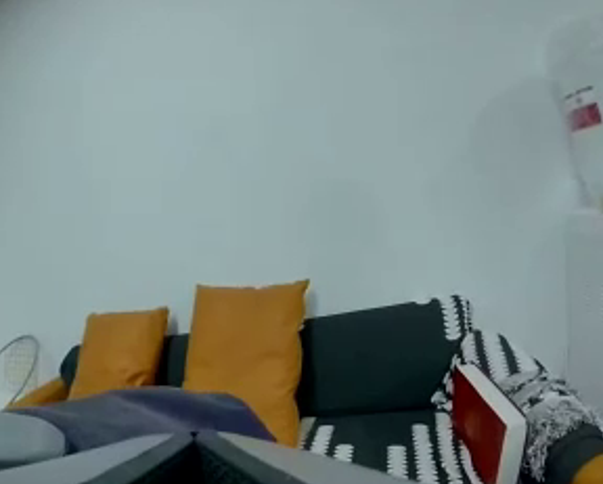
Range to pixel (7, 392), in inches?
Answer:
~40.6in
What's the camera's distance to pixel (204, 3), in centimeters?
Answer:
~101.2cm
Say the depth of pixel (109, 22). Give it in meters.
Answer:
~1.037m
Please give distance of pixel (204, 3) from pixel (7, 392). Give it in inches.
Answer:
~80.1in
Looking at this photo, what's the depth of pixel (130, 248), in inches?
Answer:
~42.5in
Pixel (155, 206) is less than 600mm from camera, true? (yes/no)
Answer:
no
